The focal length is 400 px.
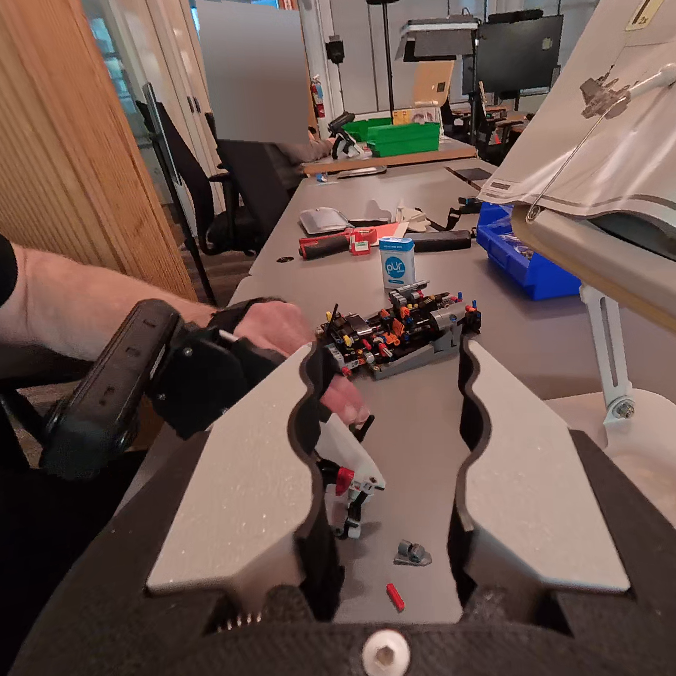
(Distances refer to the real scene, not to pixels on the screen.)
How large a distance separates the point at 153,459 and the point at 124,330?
0.600 feet

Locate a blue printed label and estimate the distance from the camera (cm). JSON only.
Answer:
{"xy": [397, 262], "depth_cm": 59.3}

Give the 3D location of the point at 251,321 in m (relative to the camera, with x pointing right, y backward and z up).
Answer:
(-0.057, -0.293, 0.010)

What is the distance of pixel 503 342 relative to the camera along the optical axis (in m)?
0.441

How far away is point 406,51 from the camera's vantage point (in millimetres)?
1689

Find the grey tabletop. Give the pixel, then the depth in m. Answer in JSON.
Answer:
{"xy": [532, 354], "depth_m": 0.411}

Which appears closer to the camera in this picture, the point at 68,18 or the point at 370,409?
the point at 370,409

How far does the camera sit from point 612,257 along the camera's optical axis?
17.1 cm

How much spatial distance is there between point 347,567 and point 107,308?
0.312 m

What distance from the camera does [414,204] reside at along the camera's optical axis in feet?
3.722

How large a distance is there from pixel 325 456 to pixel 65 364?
406mm

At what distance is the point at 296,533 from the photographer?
6.7 cm

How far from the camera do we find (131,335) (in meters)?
0.233

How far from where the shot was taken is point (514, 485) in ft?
0.232

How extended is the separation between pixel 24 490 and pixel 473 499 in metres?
0.395

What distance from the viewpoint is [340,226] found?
0.964m

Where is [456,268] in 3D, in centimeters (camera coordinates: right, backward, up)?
(20.2, -65.4, 11.3)

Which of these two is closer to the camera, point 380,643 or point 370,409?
point 380,643

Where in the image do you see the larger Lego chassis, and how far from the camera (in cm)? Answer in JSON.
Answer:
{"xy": [399, 333], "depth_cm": 44.4}

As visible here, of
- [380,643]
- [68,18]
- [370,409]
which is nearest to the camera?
[380,643]
